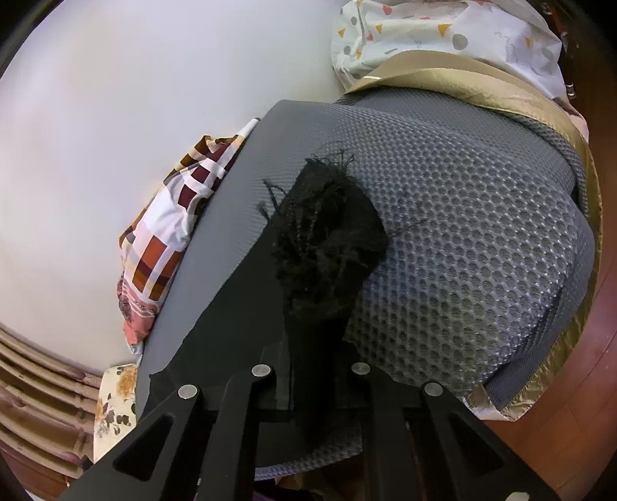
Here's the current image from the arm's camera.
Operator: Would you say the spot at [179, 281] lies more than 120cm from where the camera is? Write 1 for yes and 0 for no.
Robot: 0
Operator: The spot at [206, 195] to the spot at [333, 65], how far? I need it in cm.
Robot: 50.5
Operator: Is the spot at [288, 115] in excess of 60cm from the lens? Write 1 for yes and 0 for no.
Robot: 0
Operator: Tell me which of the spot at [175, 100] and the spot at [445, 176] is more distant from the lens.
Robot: spot at [175, 100]
